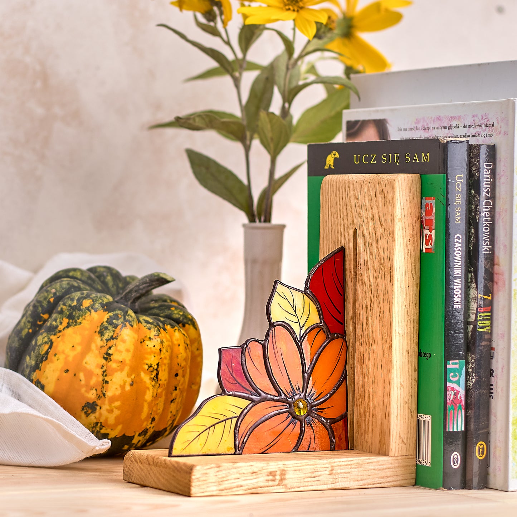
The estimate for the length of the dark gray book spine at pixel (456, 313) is one hundred ninety-two millimetres.
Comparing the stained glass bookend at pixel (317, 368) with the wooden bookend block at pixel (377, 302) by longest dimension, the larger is the stained glass bookend.
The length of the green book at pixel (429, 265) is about one hundred ninety-six millimetres.
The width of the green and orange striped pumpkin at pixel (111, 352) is one hundred nineteen millimetres.
